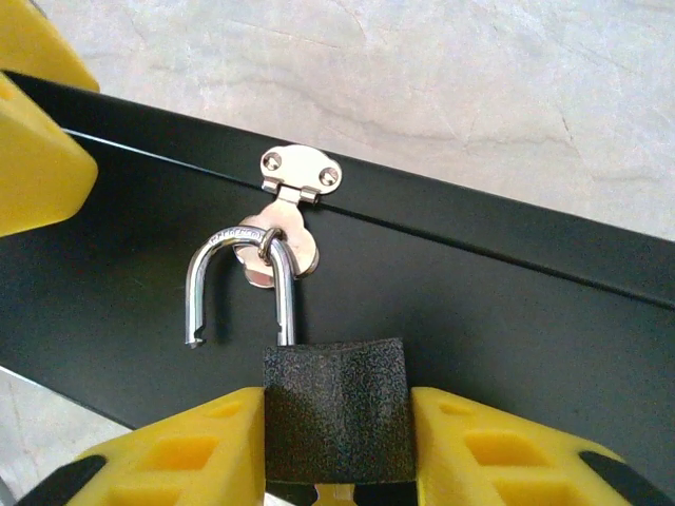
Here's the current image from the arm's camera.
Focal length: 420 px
The distance between the camera and the hasp @ (302, 174) comes out to 10.7cm.
The estimated depth of the padlock @ (331, 406) from the camera is 8.6cm.
Seen from the camera, the surface at (160, 283) lies at a depth of 11.0cm.
The distance between the camera and the surface at (387, 28) comes out to 32.3cm.
The distance from the padlock @ (331, 406) to the surface at (160, 283) is 5.7cm.
